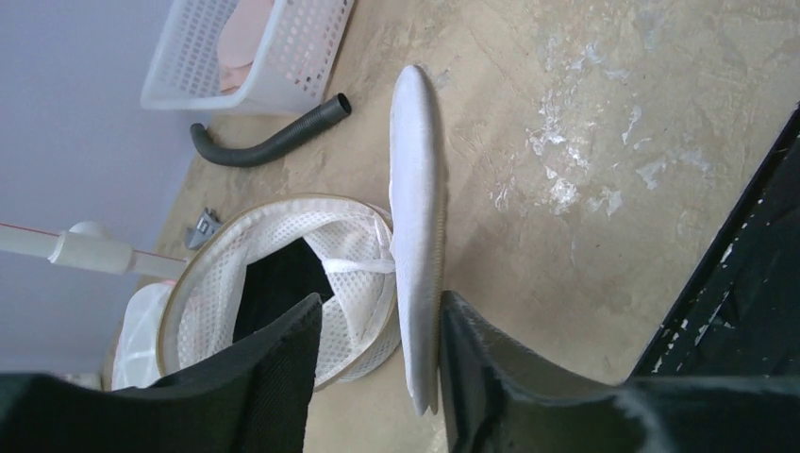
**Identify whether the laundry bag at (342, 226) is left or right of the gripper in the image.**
left

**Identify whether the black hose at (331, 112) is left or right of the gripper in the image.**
left

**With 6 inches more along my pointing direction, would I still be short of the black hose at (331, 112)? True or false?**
true

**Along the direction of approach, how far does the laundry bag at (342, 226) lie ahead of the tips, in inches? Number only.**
4.7

